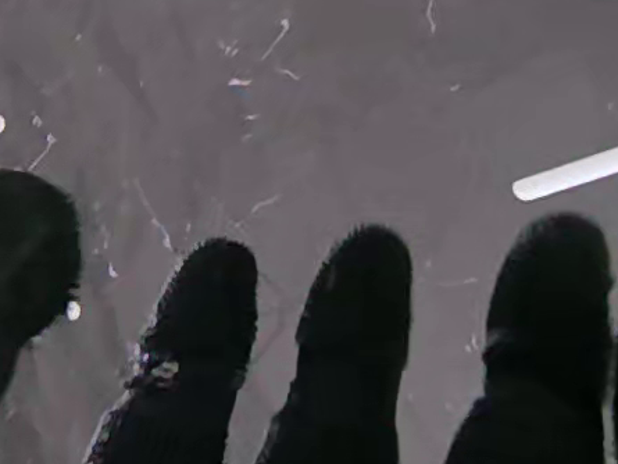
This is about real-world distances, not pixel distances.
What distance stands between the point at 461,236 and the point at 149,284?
29.0 cm

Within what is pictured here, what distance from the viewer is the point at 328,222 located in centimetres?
65.6

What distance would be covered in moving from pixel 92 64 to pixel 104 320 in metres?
0.248

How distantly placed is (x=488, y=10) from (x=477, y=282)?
0.213 metres

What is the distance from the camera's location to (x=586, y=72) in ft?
1.915

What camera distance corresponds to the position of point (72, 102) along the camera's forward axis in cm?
70.6

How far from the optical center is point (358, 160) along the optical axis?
2.096 ft

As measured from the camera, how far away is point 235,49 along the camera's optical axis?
653 millimetres

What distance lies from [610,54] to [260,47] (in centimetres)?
27.1

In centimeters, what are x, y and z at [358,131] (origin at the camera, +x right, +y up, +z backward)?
(3.9, 8.4, -63.5)

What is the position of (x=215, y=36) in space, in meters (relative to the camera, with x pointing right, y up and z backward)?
(-0.083, 0.171, -0.656)

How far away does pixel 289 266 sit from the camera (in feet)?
2.206

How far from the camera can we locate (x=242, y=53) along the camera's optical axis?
2.138ft

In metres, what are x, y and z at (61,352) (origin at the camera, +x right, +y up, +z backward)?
(-0.254, -0.122, -0.756)

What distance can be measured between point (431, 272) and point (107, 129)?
0.323m

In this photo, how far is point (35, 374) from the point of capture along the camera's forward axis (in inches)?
30.29

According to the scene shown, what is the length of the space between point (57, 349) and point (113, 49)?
30.8cm

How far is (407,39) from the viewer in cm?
61.3
